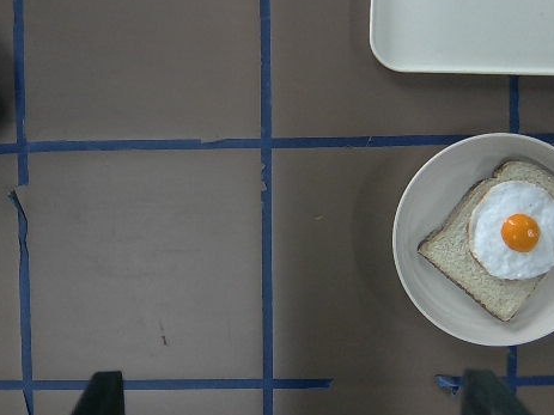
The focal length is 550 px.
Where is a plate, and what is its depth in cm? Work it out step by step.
Location: (469, 160)
Endpoints: (500, 133), (500, 345)
Apparent span = 345 - 133 = 212 px
Physical span ≈ 19.9 cm
Depth = focal length × physical span / apparent span = 550 × 19.9 / 212 = 51.6 cm
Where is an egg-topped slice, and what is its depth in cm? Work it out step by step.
Location: (517, 226)
Endpoints: (483, 197), (552, 266)
Apparent span = √((552 - 483)² + (266 - 197)²) = 98 px
Physical span ≈ 9.0 cm
Depth = focal length × physical span / apparent span = 550 × 9.0 / 98 = 50.5 cm
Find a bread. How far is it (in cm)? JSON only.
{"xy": [445, 249], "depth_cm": 52.1}
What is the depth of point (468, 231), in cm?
51.9
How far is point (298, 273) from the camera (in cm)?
54.4
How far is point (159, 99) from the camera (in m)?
0.54
